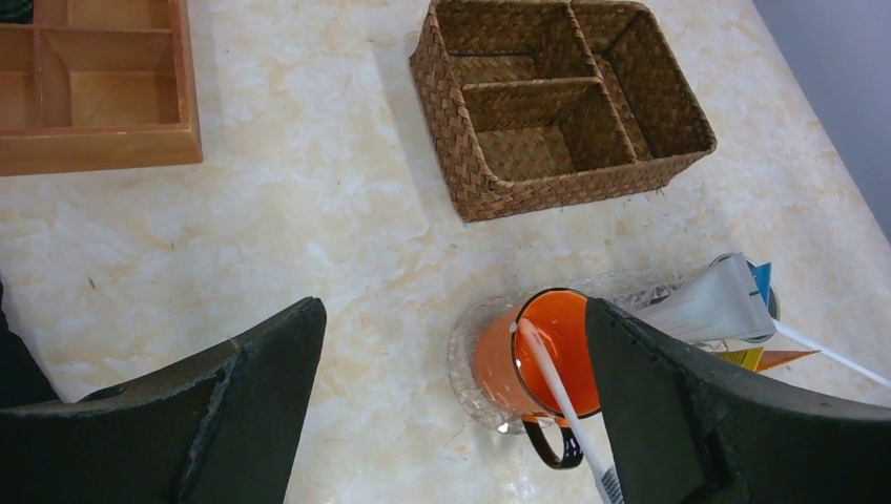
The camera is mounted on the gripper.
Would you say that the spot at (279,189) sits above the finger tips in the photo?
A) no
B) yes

B

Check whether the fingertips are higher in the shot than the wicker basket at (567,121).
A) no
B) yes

A

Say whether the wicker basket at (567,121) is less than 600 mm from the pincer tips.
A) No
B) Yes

B

